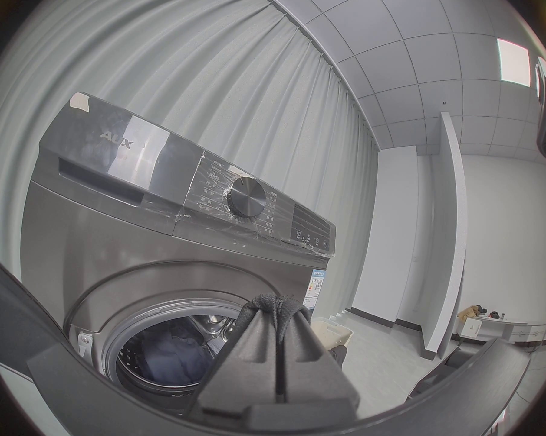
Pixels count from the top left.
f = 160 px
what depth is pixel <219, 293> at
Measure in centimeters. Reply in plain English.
Pixel <219, 293> appears at a camera distance of 23.1 cm.
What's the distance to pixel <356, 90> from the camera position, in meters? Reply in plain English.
The distance between the lens and pixel <356, 90> is 1.583 m.
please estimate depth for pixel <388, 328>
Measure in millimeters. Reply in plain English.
The camera sees pixel <388, 328> at a depth of 1534 mm.
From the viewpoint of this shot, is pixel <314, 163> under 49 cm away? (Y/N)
N
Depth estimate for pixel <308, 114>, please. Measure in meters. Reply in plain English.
Measured from the camera, pixel <308, 114> is 1.160 m away.
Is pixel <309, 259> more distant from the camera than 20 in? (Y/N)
N
